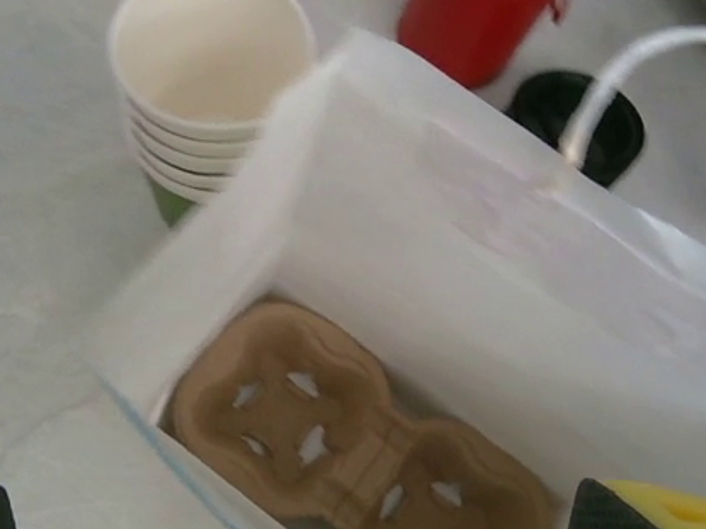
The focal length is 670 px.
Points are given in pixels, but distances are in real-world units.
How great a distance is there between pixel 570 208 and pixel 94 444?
0.994 ft

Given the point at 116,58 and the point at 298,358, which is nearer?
the point at 116,58

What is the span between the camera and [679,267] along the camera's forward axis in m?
0.19

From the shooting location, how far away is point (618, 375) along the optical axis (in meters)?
0.25

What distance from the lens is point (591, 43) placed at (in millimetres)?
561

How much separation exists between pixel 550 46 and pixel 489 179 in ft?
1.30

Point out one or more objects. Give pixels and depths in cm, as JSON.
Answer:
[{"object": "brown two-cup carrier", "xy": [364, 475], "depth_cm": 36.2}]

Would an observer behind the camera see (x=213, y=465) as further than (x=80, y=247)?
No

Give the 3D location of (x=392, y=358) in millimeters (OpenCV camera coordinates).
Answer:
(21, 52, 373)

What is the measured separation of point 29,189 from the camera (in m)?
0.42

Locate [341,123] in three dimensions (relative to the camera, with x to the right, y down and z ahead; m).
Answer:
(-0.004, -0.044, 0.210)

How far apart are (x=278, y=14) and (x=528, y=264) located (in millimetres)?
166

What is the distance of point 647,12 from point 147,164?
1.528 ft

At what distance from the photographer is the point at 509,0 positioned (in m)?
0.43

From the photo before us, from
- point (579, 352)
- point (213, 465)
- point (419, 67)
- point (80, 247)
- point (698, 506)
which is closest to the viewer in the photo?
point (698, 506)

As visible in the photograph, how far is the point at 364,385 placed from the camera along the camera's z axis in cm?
38.1

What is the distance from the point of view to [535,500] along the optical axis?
37.6 centimetres

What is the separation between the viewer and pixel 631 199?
0.52 m
